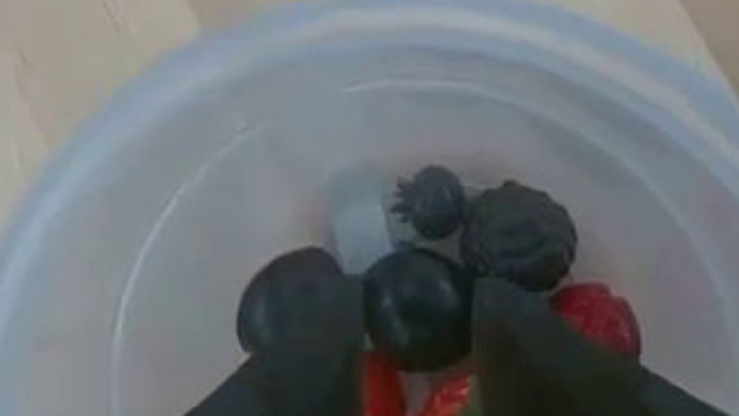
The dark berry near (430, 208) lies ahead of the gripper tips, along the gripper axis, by 4.0 centimetres.
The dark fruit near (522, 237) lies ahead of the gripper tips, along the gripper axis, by 3.0 centimetres.
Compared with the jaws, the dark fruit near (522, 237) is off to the right.
